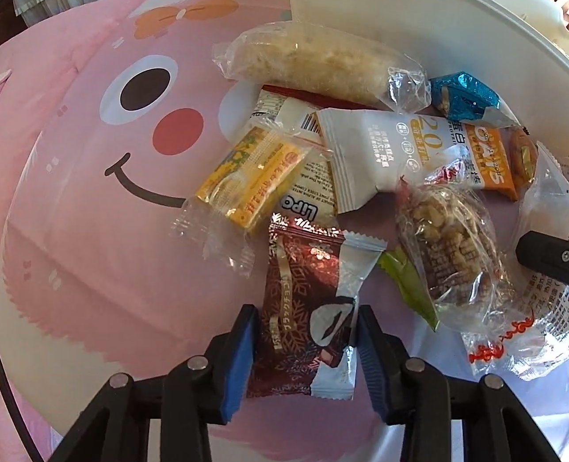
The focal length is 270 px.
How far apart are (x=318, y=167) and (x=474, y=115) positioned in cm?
8.9

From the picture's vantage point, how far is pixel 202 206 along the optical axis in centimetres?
10.6

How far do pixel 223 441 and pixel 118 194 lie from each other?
155 millimetres

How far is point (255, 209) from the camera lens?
10.2 centimetres

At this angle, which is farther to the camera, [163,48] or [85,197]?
[163,48]

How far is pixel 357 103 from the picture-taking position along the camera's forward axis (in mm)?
126

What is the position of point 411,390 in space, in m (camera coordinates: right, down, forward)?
(0.036, 0.046, 0.063)

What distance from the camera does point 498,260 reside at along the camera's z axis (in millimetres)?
87

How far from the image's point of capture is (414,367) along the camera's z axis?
69mm

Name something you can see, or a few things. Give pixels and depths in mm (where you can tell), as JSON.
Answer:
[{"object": "rice roll", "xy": [317, 60], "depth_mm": 117}, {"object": "yellow packet", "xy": [251, 175], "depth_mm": 104}, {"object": "brown chocolate snack packet", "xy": [299, 298], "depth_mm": 105}, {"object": "white bin", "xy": [437, 24]}, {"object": "nut bar", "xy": [450, 249], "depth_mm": 87}]

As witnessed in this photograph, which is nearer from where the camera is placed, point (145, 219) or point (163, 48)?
point (145, 219)

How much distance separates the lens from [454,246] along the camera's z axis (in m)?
0.09

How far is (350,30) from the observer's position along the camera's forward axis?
13.1 cm

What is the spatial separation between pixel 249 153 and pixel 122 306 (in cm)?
10.9

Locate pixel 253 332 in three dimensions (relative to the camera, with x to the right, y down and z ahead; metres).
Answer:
(-0.013, 0.041, 0.104)

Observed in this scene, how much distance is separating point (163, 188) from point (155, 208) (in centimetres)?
1.3

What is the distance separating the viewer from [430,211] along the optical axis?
91mm

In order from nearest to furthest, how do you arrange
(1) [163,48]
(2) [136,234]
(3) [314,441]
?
(3) [314,441] < (2) [136,234] < (1) [163,48]
